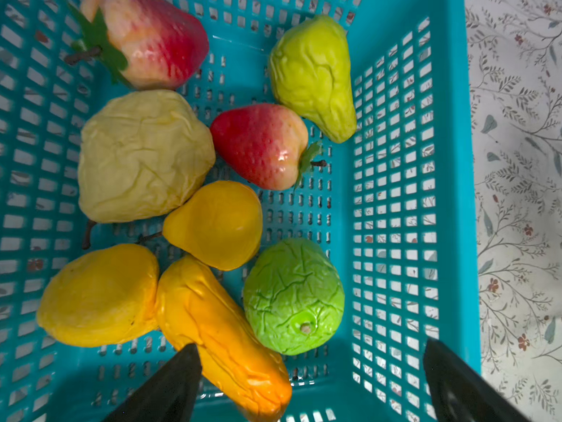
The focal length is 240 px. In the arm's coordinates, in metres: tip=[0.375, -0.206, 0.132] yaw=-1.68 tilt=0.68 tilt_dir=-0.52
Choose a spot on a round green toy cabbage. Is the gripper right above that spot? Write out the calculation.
Round green toy cabbage: pixel (292, 291)
Spot straight below the gripper: (283, 323)
Offset right in the picture: about 0.004 m
Offset up in the picture: about 0.017 m
Picture right, in the arm's axes = (cos(yaw), sin(yaw)) = (cos(-1.68), sin(-1.68)) = (-0.109, -0.994)
Picture up, in the arm's axes = (-sin(yaw), cos(yaw)) = (0.994, -0.109)
Move = offset right * picture right + offset up * picture up = 0.004 * (-0.109, -0.994) + 0.017 * (0.994, -0.109) = (0.016, -0.006) m
Goal = tip + move = (0.375, -0.206) + (0.016, -0.006) = (0.391, -0.212) m
Distance to move = sqrt(0.016^2 + (-0.006)^2) = 0.017 m
Lined up (within 0.02 m)? 0.017 < 0.02, so yes
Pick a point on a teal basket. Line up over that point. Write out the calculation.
Teal basket: pixel (383, 206)
Spot straight below the gripper: (283, 323)
Offset right in the picture: about 0.083 m
Offset up in the picture: about 0.072 m
Picture right, in the arm's axes = (cos(yaw), sin(yaw)) = (cos(-1.68), sin(-1.68)) = (-0.109, -0.994)
Picture up, in the arm's axes = (-sin(yaw), cos(yaw)) = (0.994, -0.109)
Move = offset right * picture right + offset up * picture up = 0.083 * (-0.109, -0.994) + 0.072 * (0.994, -0.109) = (0.063, -0.090) m
Goal = tip + move = (0.375, -0.206) + (0.063, -0.090) = (0.438, -0.296) m
Distance to move = sqrt(0.063^2 + (-0.090)^2) = 0.110 m
Lined up to begin with (within 0.02 m)? 0.110 >= 0.02, so no
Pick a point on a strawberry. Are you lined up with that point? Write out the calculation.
Strawberry: pixel (150, 41)
Spot straight below the gripper: (283, 323)
Offset right in the picture: about -0.083 m
Offset up in the picture: about 0.158 m
Picture right, in the arm's axes = (cos(yaw), sin(yaw)) = (cos(-1.68), sin(-1.68)) = (-0.109, -0.994)
Picture up, in the arm's axes = (-sin(yaw), cos(yaw)) = (0.994, -0.109)
Move = offset right * picture right + offset up * picture up = -0.083 * (-0.109, -0.994) + 0.158 * (0.994, -0.109) = (0.166, 0.065) m
Goal = tip + move = (0.375, -0.206) + (0.166, 0.065) = (0.541, -0.141) m
Distance to move = sqrt(0.166^2 + 0.065^2) = 0.178 m
Lined up (within 0.02 m)? 0.178 >= 0.02, so no
